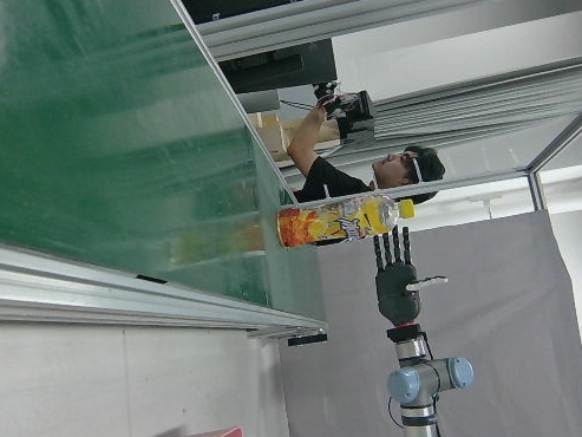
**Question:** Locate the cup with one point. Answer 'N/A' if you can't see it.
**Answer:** N/A

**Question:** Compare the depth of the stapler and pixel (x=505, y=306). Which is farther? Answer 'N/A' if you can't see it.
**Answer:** N/A

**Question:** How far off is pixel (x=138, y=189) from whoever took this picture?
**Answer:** The depth is 0.315 meters.

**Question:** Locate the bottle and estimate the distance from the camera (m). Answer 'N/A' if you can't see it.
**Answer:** (x=342, y=221), 0.965 meters

